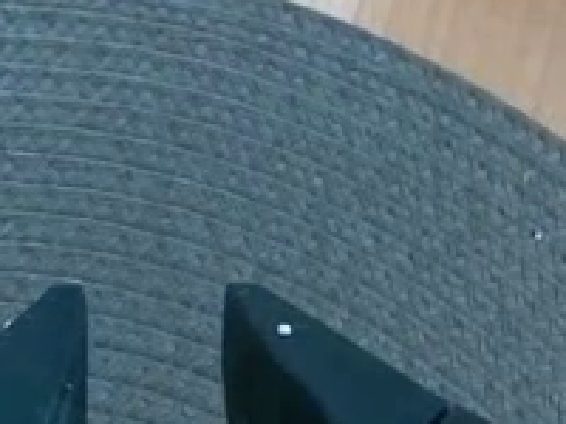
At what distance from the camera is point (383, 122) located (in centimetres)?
18.2

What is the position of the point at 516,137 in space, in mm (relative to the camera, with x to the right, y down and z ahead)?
(42, -15, 191)

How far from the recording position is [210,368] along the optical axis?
84mm

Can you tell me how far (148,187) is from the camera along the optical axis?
0.17 m

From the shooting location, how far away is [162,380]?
16.4cm

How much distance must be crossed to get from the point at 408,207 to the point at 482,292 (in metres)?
0.02

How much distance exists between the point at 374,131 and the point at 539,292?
0.142 feet

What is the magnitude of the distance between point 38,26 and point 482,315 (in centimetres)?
9.9

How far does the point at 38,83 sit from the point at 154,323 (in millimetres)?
48

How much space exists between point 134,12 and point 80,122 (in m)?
0.02

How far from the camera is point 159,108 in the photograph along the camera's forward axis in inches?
6.66

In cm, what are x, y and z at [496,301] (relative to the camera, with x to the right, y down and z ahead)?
(3.8, 1.6, 18.7)

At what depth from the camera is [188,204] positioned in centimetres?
16.9

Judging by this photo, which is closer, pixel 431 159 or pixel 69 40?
pixel 69 40

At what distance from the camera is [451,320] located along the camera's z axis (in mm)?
184

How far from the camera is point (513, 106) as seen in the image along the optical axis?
0.633 ft

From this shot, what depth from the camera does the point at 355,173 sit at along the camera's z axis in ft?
0.59

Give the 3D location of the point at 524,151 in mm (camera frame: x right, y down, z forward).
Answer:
(44, -12, 191)
